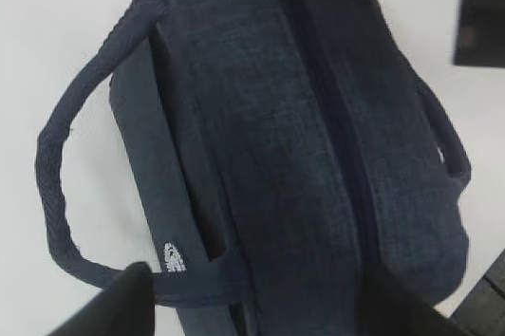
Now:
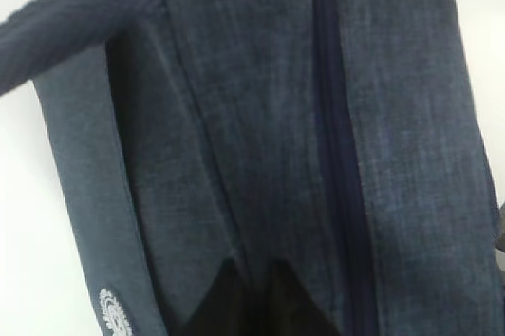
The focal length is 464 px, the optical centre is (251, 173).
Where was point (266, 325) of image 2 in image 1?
on the gripper
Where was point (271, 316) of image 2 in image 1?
on the gripper
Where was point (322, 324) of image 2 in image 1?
on the gripper
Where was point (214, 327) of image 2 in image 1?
on the gripper
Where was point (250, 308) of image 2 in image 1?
on the gripper
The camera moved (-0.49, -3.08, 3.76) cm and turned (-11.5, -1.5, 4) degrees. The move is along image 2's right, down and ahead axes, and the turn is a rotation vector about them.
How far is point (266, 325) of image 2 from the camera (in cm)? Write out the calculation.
Same point in image 1: it moves with the camera, so can't triangulate
Estimated depth ≈ 9.6 cm
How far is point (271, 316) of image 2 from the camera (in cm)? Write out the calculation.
Same point in image 1: it moves with the camera, so can't triangulate
Estimated depth ≈ 9.3 cm
